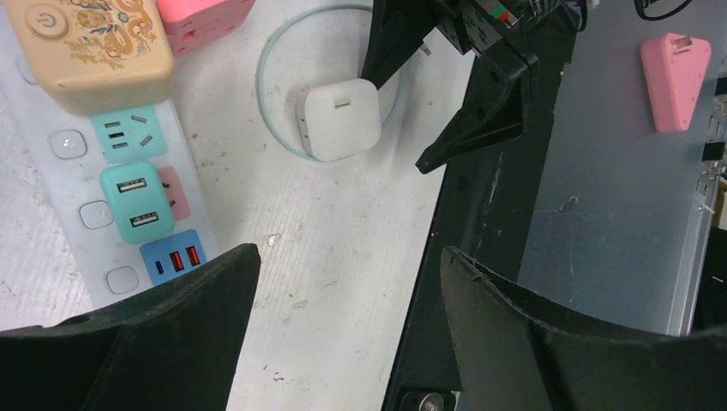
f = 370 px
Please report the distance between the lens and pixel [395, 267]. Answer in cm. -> 34.8
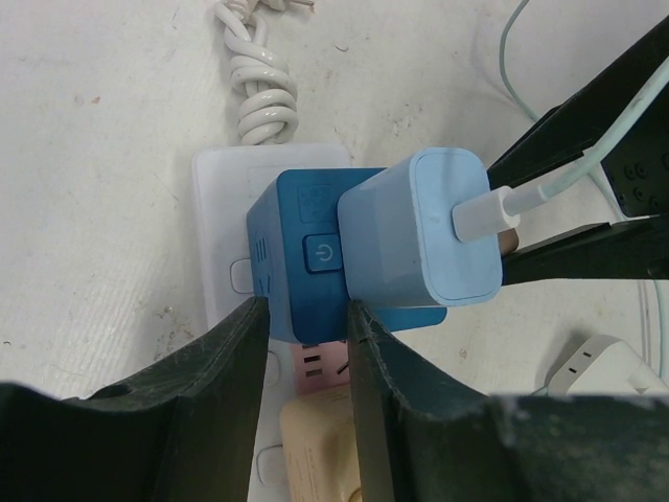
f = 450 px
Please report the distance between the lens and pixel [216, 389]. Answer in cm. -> 8.0
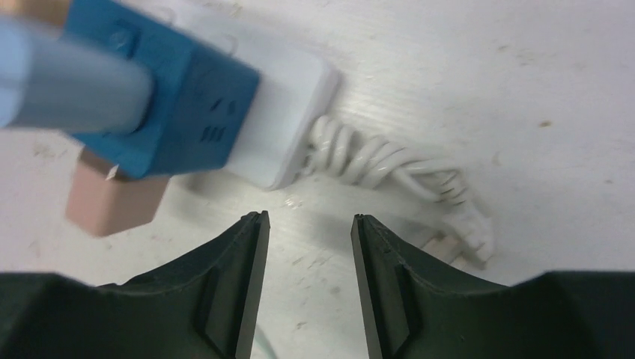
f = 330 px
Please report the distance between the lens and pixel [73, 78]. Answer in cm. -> 9.2
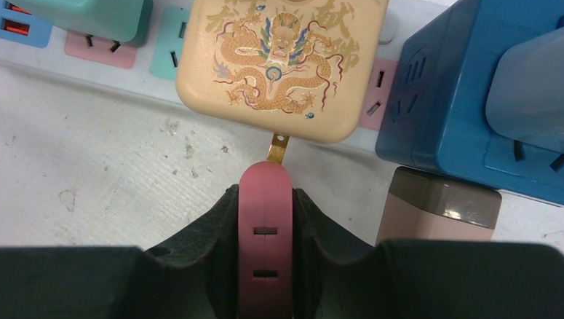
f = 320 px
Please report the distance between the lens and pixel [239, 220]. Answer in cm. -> 9.9
